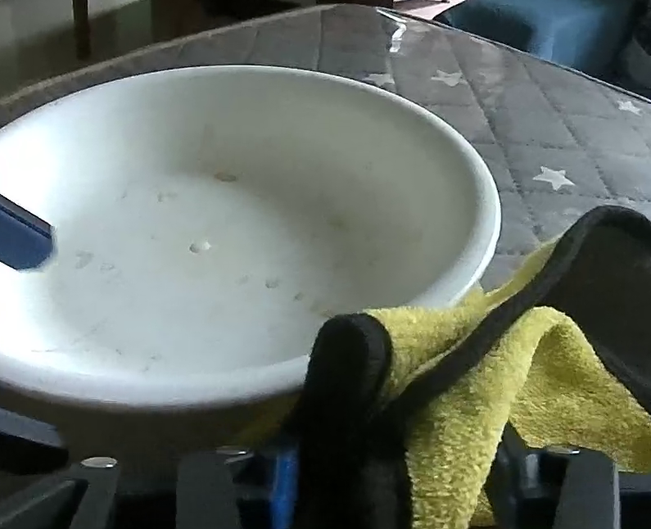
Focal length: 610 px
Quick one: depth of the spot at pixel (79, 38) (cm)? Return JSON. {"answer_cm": 232.3}
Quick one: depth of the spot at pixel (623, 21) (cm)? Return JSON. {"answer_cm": 132.3}
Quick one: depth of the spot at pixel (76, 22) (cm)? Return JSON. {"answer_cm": 227.8}
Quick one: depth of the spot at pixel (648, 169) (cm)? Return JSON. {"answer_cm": 32.1}
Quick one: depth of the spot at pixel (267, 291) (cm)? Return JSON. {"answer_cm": 22.4}
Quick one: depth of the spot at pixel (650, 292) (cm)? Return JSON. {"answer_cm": 18.4}
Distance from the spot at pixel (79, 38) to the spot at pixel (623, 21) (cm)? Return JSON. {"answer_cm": 207.1}
